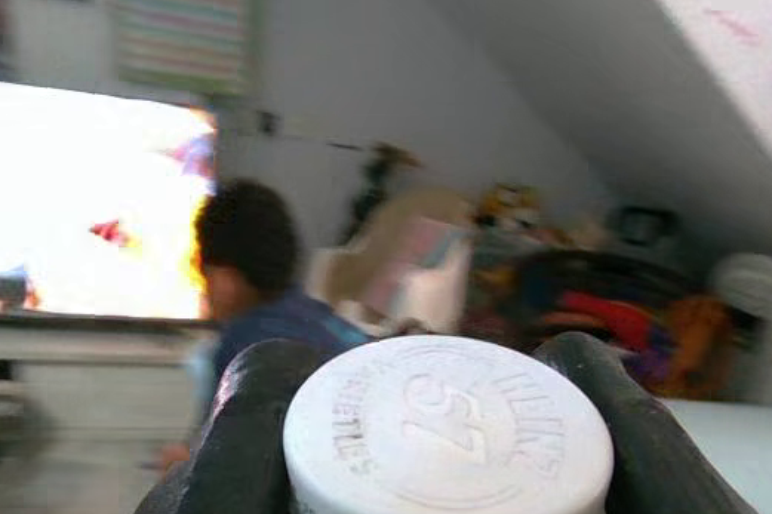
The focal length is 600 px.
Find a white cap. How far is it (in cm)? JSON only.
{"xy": [449, 464], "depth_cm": 6.1}
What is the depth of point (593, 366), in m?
0.08
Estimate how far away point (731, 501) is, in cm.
6.0
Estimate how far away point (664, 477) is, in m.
0.06
